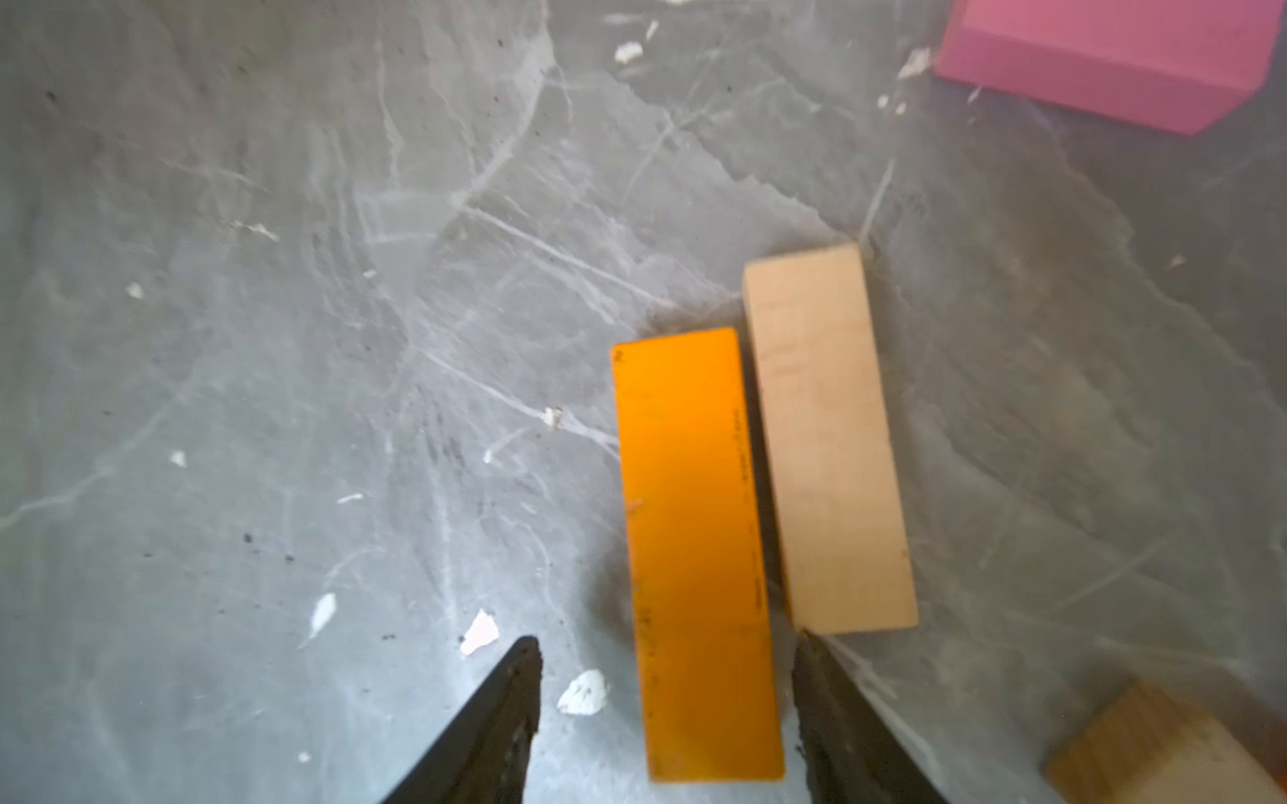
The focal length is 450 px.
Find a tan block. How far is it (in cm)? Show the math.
Location: (828, 447)
Edges: (767, 452), (890, 433)
Span in the image = √((890 − 767)² + (452 − 433)²) = 124 px
Physical span ≈ 2.5 cm
Depth = focal length × physical span / span in the image = 450 × 2.5 / 124 = 9.1 cm
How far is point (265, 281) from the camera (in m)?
0.129
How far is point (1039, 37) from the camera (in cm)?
9.8
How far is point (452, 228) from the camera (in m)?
0.124
